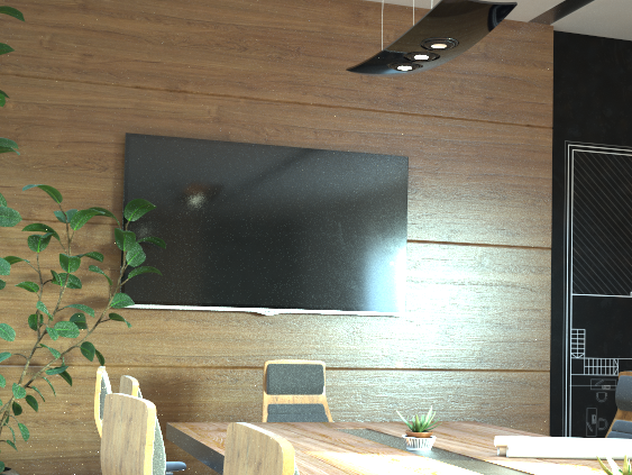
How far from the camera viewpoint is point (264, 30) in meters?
7.06

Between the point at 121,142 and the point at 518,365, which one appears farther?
the point at 518,365

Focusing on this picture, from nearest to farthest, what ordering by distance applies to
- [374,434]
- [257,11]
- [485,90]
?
[374,434]
[257,11]
[485,90]

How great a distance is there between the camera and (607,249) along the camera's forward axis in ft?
25.8

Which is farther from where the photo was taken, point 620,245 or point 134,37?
point 620,245

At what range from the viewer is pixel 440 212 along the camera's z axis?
7354 mm

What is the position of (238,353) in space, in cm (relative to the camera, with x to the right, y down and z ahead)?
(-53, 79, 680)

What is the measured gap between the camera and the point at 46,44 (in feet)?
21.6

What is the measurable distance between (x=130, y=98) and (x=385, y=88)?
1.85 metres

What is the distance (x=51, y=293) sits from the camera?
6.46 meters

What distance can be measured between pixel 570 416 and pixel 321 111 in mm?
3036

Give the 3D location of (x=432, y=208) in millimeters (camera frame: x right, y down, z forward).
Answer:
(861, -214, 7338)

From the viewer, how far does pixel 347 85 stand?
7.21 metres

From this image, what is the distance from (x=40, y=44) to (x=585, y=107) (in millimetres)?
4168

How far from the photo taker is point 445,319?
729cm

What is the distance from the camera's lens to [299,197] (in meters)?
6.96

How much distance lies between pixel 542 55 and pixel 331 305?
2613mm

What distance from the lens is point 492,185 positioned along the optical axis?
7502mm

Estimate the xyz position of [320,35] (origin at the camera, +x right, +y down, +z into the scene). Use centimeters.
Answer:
(3, -144, 718)

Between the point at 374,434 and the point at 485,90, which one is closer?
the point at 374,434

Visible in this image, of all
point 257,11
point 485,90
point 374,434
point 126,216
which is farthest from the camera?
point 485,90

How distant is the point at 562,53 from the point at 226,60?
275cm

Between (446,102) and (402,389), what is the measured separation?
7.04ft
